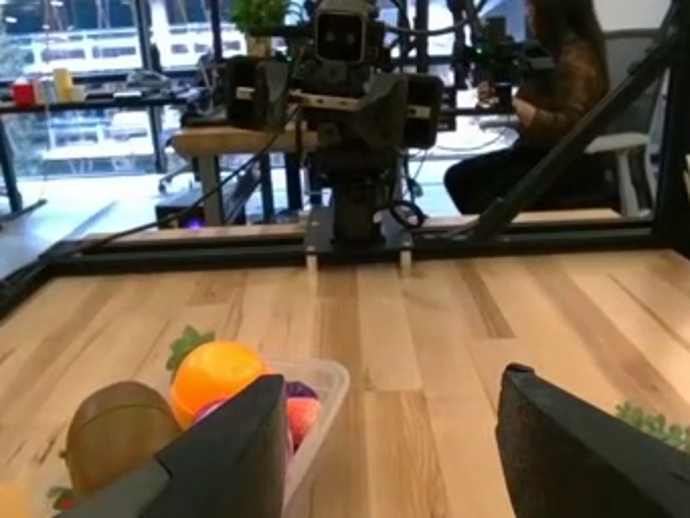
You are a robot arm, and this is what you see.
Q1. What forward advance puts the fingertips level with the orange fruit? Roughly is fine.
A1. Looks like 21 cm.

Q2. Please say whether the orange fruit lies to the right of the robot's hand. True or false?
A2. False.

